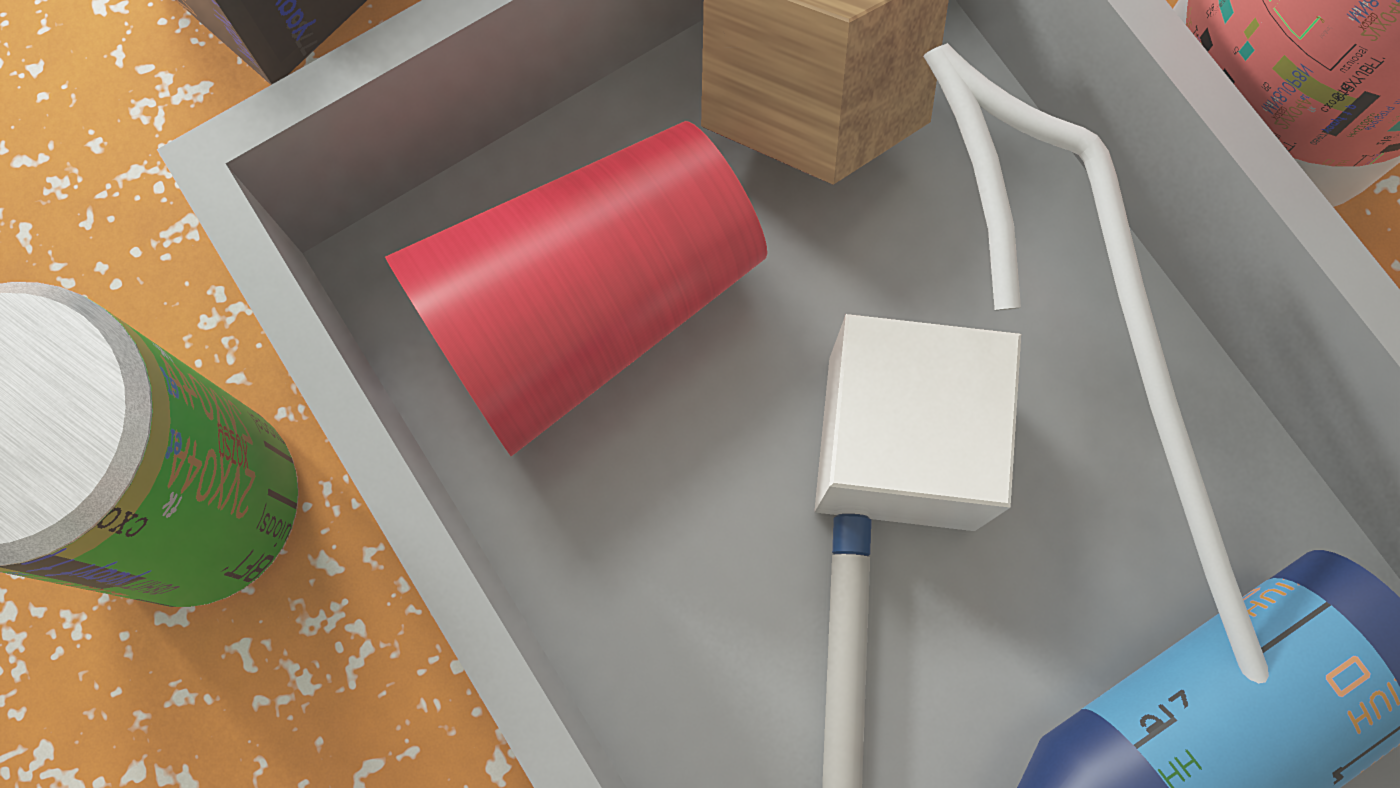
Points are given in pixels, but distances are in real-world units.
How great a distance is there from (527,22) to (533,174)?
6.2 cm

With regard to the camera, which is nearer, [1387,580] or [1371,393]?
[1371,393]

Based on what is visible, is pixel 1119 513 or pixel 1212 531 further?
pixel 1119 513

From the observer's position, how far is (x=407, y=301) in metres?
0.425

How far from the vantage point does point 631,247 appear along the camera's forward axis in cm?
36.5

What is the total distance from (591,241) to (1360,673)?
9.22 inches

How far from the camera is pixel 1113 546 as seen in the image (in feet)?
1.335

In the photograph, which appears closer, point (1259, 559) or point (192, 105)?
point (1259, 559)

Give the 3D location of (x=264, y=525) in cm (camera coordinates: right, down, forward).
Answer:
(-12.7, 3.8, 38.3)

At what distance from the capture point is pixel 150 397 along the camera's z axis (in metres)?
0.300

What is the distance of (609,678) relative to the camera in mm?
397

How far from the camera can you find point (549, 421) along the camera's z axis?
1.244ft

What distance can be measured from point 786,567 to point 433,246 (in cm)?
14.3

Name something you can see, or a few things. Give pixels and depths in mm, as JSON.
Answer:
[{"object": "cup", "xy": [581, 276], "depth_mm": 362}]

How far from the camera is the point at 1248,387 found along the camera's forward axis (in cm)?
41.9

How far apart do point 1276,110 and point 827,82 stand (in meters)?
0.132

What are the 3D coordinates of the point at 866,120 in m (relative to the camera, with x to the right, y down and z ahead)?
(0.049, -0.080, 0.387)

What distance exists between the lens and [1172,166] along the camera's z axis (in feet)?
1.276
